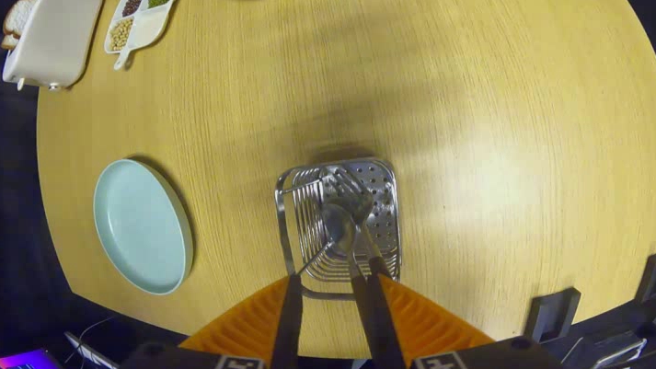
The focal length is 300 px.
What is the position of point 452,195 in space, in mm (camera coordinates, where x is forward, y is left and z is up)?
(266, -116, -13)

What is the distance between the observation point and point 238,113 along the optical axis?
31.4 centimetres

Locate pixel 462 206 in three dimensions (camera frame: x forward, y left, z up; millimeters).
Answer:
(265, -126, -26)

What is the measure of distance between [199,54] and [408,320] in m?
0.381

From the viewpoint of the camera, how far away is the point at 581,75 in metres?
0.213

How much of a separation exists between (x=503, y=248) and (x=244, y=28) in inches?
15.66

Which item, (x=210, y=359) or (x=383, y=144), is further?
(x=383, y=144)

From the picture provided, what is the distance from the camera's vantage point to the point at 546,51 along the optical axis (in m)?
0.222

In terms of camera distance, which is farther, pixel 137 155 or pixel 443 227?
pixel 137 155

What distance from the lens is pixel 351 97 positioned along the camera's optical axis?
28.1 cm

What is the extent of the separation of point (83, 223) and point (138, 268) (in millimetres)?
184

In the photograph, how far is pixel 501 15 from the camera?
0.752ft

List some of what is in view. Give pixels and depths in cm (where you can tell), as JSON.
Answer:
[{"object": "wire cutlery holder", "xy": [385, 204]}, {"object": "table", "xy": [475, 98], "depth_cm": 25.1}]

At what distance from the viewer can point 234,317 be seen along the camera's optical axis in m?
0.105

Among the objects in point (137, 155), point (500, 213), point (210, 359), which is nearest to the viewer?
point (210, 359)

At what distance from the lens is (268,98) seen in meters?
0.303

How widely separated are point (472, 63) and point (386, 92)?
9.4 centimetres

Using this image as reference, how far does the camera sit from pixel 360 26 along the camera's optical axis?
270mm
